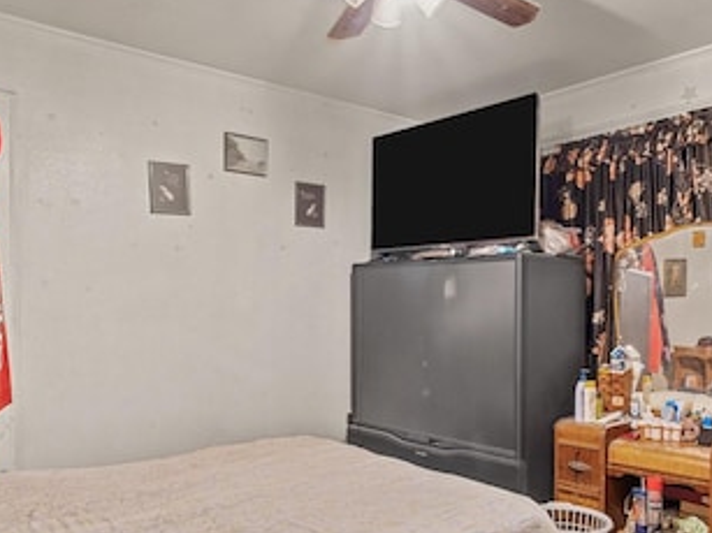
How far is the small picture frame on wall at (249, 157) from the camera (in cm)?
368.8
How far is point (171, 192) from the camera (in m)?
3.381
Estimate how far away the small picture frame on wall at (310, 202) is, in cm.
399.0
